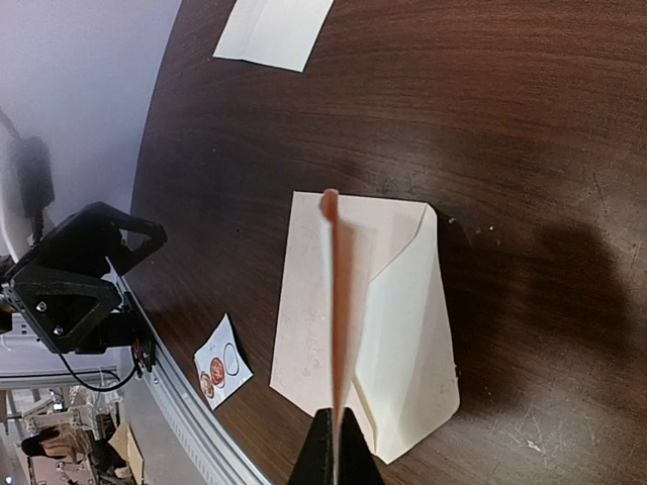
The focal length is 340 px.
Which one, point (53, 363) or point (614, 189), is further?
point (53, 363)

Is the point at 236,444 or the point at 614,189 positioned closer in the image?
the point at 614,189

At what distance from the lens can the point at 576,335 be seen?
12.1cm

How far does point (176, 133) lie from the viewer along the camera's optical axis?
0.45m

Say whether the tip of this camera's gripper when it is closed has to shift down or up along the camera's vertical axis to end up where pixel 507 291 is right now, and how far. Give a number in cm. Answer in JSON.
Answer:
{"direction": "up", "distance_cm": 3.0}

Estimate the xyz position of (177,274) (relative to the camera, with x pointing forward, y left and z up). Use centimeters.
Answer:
(41.4, 19.5, -4.4)

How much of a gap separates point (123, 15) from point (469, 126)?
75.4 cm

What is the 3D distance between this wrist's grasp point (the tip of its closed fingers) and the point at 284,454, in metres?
0.21

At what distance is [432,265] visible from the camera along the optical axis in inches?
6.84

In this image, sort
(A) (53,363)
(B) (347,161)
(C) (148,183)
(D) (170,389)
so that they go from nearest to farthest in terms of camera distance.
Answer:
(B) (347,161) < (D) (170,389) < (C) (148,183) < (A) (53,363)

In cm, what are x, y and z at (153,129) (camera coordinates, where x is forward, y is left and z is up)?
(54.3, 31.6, 20.0)

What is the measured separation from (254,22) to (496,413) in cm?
40.6

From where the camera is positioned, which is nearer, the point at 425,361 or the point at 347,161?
the point at 425,361

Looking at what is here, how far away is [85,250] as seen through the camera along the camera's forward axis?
0.771 ft

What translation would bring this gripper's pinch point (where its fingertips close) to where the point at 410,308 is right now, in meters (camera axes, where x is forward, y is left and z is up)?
(0.089, -0.043, 0.017)

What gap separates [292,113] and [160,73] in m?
0.48

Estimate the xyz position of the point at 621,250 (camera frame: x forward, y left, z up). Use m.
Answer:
(0.109, -0.124, -0.004)

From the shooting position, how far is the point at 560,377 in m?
0.12

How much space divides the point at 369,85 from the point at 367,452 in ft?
0.68

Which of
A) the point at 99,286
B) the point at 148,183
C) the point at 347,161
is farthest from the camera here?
the point at 148,183

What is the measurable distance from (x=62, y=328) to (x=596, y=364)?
1.009 ft

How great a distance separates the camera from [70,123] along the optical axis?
0.53 meters

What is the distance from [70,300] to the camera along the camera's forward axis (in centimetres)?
18.3

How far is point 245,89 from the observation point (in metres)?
0.32

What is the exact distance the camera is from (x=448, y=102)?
170mm

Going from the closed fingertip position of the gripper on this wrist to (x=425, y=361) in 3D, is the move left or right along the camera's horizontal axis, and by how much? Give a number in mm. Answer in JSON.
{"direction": "right", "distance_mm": 50}

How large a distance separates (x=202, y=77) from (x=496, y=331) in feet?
1.45
